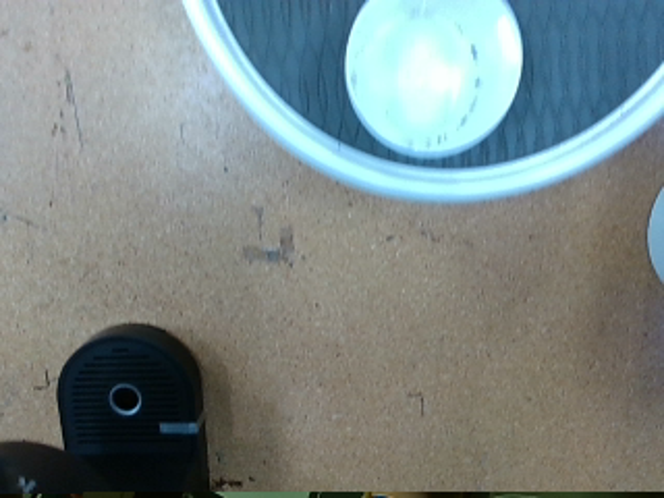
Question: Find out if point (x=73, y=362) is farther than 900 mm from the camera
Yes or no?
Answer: no

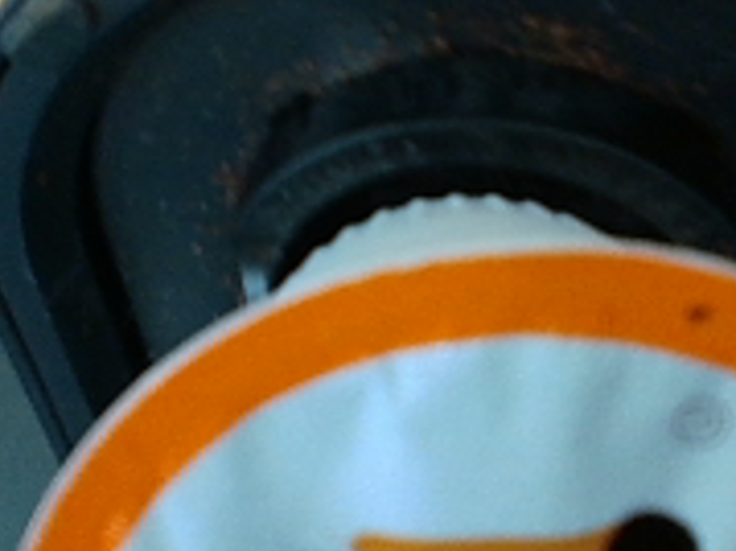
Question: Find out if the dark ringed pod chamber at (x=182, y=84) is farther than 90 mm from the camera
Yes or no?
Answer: yes

